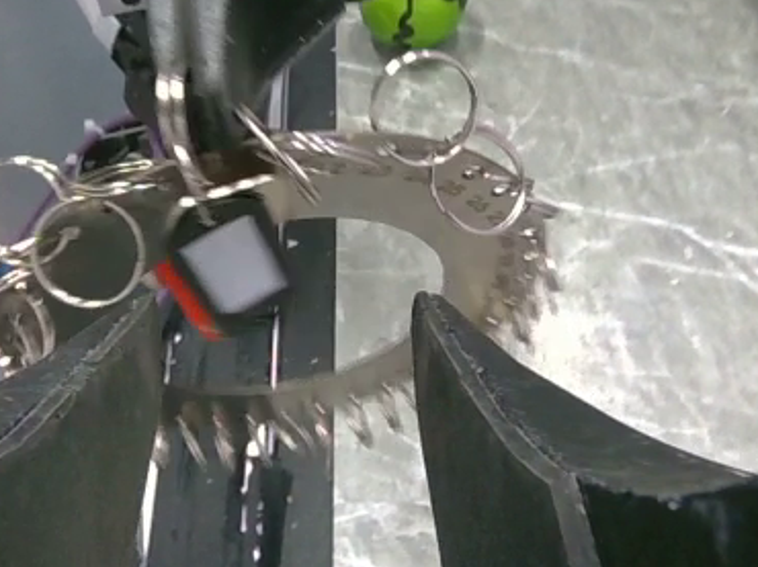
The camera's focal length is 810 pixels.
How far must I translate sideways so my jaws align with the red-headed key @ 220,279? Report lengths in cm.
left 1.2 cm
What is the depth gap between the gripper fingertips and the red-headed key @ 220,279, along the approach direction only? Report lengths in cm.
0.7 cm
